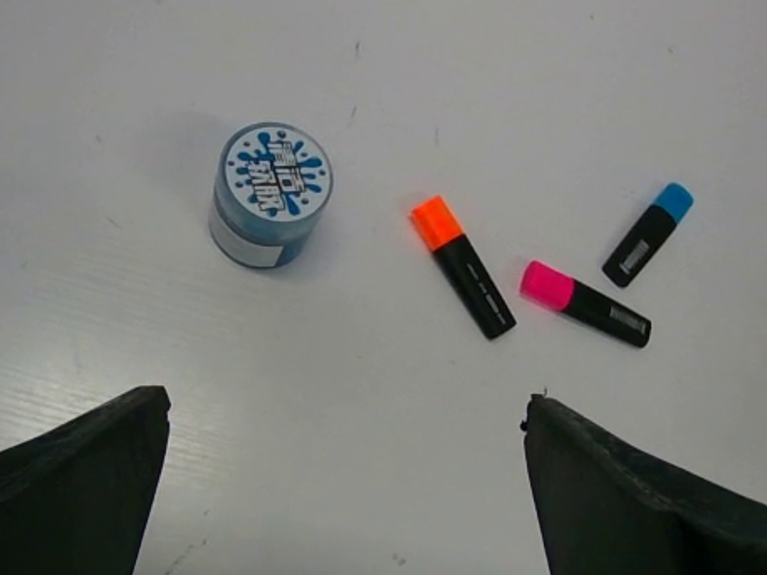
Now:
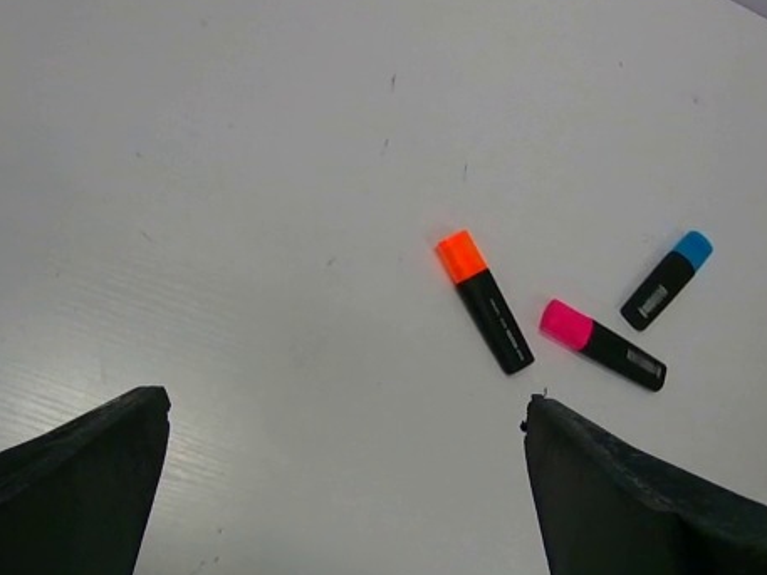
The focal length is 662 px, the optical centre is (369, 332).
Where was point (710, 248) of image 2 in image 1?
[691, 200]
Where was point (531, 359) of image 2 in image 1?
[512, 322]
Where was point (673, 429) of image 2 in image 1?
[661, 385]
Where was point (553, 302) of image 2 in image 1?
[532, 263]
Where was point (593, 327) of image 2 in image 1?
[574, 287]
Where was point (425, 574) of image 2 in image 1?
[416, 543]
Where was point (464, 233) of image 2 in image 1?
[437, 199]
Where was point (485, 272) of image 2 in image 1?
[461, 237]
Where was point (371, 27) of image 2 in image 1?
out of view
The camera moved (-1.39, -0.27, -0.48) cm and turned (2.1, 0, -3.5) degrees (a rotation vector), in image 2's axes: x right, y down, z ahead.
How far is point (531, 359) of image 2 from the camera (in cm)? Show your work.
In image 1: (512, 322)
Lens distortion: small
Corrected for the turn = (512, 322) rotated by (-2.1, 0, 3.5) degrees = (512, 355)
Shift in x = 512 - 531 = -19 px
Pixels from centre = 512 - 369 = 143 px
Depth = (focal length × move right - pixels from centre × move ahead) / shift = (662 × (-1.39) - 143 × (-0.48)) / (-19) = (-920.18 - (-68.64)) / (-19) = -851.54 / (-19) = 44.8 cm
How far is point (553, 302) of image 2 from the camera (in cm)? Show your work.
In image 1: (532, 263)
Lens distortion: small
Corrected for the turn = (532, 263) rotated by (-2.1, 0, 3.5) degrees = (535, 297)
Shift in x = 535 - 553 = -18 px
Pixels from centre = 535 - 369 = 166 px
Depth = (focal length × move right - pixels from centre × move ahead) / shift = (662 × (-1.39) - 166 × (-0.48)) / (-18) = (-920.18 - (-79.68)) / (-18) = -840.5 / (-18) = 46.7 cm
